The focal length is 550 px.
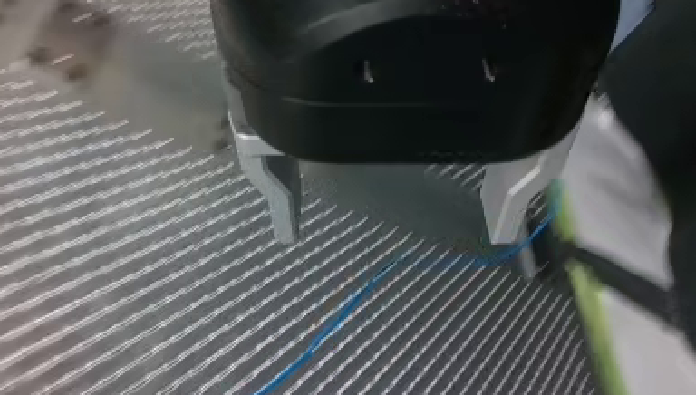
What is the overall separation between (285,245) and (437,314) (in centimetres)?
18.6

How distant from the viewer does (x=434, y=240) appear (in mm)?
653

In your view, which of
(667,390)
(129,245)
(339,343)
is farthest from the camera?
(667,390)

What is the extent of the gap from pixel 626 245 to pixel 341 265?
62.9 cm

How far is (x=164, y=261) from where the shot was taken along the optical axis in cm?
43.8

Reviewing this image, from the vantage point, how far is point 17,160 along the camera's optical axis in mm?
416

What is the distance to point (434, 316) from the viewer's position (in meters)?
0.582

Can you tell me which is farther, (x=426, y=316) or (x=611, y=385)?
(x=611, y=385)

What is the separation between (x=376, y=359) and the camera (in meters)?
0.507

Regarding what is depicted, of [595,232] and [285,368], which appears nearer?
[285,368]

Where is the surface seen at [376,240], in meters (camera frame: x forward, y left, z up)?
(0.595, -0.030, -0.046)

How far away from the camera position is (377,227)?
60.7 cm

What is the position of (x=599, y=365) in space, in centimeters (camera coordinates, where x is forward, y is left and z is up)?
(70.6, -32.3, -21.6)

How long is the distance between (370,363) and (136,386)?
0.208 meters

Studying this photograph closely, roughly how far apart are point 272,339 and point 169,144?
0.201 m

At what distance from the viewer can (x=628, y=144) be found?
48.63 inches

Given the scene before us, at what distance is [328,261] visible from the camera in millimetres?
538

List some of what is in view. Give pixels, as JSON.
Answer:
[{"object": "cable", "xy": [359, 294]}]
